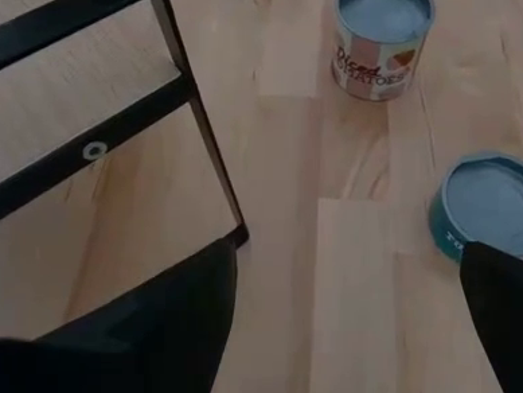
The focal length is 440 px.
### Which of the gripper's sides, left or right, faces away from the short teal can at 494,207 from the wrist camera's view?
Left.

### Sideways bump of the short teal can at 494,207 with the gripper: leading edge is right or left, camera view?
Right.

